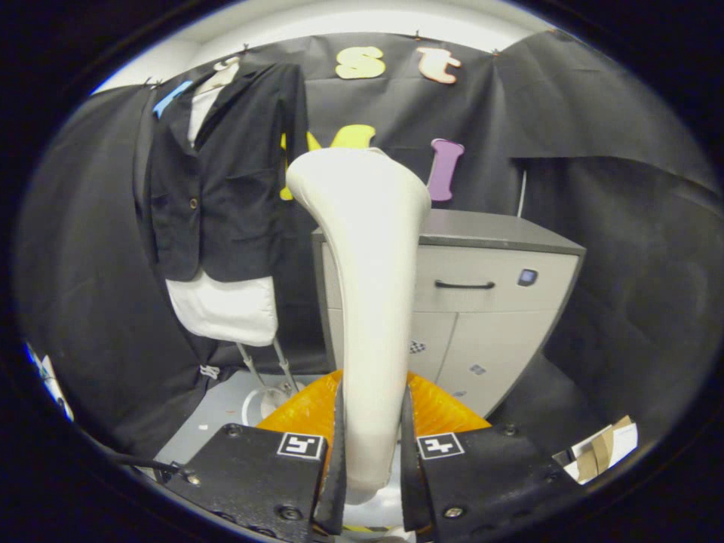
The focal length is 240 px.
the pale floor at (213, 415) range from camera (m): 0.95
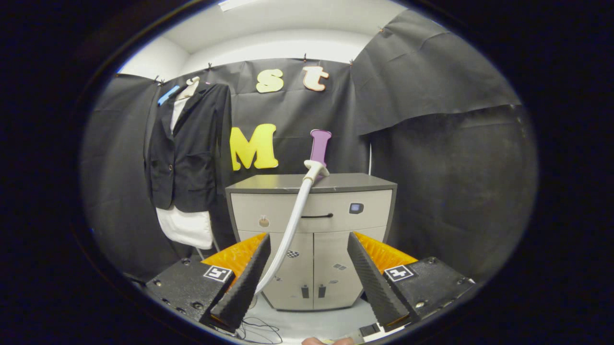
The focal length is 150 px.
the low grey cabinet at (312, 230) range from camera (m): 0.45
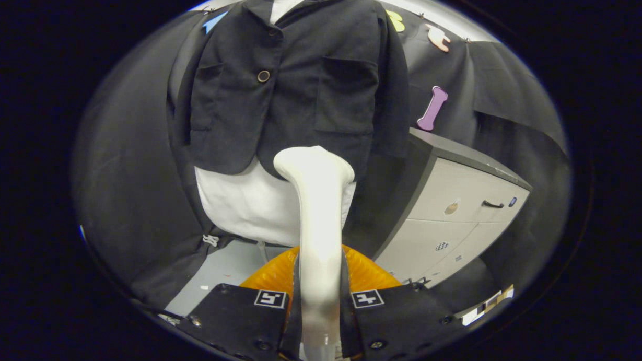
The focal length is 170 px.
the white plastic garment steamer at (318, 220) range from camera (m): 0.13
